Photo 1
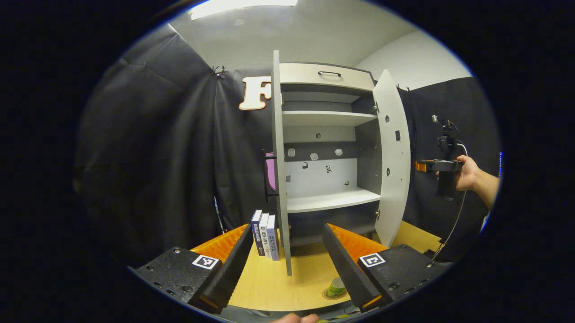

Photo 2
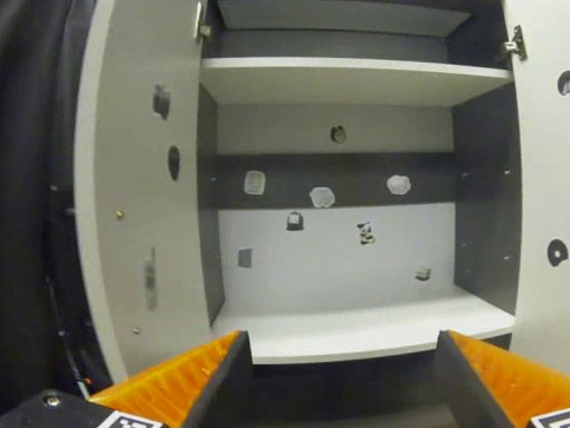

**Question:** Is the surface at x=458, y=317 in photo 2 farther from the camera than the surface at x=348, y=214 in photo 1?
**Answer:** No

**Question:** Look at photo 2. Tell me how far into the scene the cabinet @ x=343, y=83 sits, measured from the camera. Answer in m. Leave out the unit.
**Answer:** 0.549

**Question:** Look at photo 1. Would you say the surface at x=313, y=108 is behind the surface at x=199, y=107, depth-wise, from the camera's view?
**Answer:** Yes

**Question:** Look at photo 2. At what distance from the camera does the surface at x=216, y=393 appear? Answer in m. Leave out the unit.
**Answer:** 0.109

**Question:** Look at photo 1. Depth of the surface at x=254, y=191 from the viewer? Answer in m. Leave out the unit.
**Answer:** 0.905

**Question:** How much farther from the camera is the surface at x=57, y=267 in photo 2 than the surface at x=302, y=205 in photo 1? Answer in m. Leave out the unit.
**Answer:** 0.144

